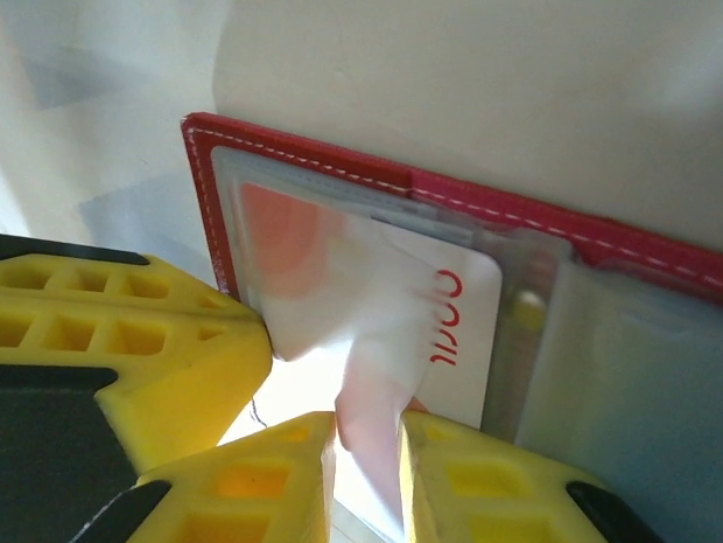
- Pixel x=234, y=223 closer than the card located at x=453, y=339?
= no
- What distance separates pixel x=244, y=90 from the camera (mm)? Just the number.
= 89
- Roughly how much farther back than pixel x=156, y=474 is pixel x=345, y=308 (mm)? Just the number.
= 22
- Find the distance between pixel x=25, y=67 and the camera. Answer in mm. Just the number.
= 160
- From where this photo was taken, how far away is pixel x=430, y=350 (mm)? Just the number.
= 79
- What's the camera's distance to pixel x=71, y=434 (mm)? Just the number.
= 81
